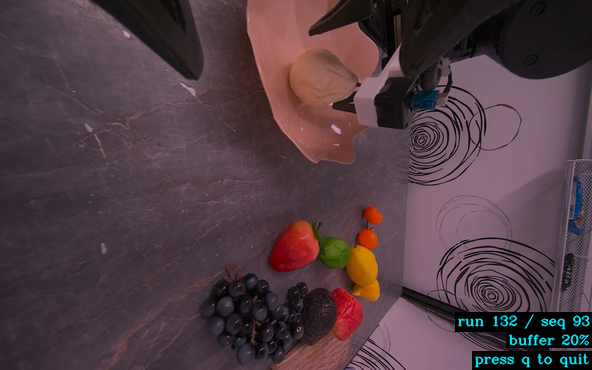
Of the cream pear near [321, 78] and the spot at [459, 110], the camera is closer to the cream pear near [321, 78].
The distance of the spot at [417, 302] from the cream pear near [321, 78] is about 0.842 metres.
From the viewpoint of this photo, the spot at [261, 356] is 0.234 metres away.
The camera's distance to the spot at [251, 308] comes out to 0.230 metres.
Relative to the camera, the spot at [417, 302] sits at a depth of 0.770 metres.
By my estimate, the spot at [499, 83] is 0.592 metres from the camera.
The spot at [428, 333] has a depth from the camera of 0.660 metres.
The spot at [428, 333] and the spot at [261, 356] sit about 0.673 metres from each other.
